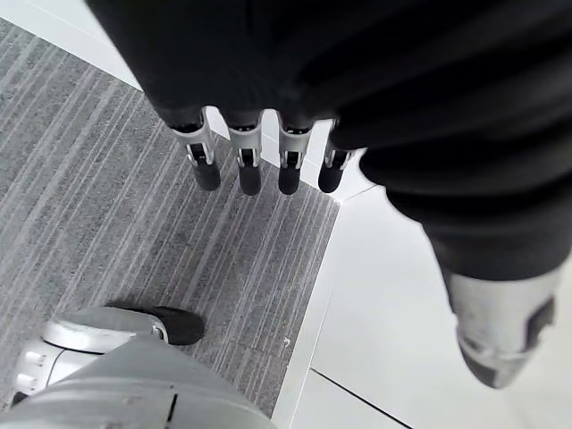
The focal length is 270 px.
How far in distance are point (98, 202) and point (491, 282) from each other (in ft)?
2.018

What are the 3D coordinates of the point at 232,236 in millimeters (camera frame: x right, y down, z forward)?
(-136, 34, 600)

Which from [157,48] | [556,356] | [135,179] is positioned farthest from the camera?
[135,179]

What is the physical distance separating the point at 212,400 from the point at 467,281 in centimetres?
14.4

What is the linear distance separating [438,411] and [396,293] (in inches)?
6.02

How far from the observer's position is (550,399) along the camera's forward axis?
19.8cm

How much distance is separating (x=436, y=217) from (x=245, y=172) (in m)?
0.115

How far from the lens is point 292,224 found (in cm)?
65.7

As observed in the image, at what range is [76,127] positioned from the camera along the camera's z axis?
52.1 centimetres

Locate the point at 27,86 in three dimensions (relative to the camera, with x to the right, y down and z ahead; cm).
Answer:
(-50.2, -25.3, 49.7)

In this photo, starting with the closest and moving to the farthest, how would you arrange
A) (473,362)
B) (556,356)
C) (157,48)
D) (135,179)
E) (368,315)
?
(157,48) < (473,362) < (556,356) < (368,315) < (135,179)

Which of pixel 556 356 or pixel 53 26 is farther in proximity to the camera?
pixel 53 26

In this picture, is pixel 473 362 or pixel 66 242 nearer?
pixel 473 362

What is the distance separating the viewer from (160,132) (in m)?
0.576

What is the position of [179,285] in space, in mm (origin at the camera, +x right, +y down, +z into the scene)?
(-233, 131, 547)

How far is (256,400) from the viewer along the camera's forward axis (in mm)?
569

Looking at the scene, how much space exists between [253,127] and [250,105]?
56 millimetres

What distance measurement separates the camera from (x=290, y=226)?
2.146ft

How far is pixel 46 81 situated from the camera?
0.511 m

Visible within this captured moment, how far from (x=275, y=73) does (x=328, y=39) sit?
1.6 cm

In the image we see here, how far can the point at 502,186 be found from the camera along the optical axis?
0.197 feet

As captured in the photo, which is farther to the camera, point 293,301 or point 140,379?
point 293,301

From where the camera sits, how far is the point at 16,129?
0.482 metres
